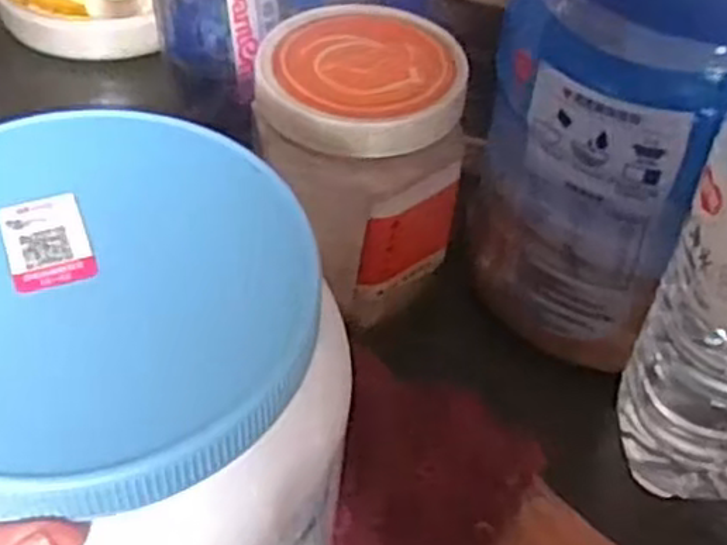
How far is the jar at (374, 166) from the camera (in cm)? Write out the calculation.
Opposite edges: (360, 5), (360, 328)
Actual size: about 14.5 cm
Size in the image = 328 - 5 = 323 px
Focal length: about 930 px
Depth = focal length * actual size / size in the image = 930 * 14.5 / 323 = 41.7 cm
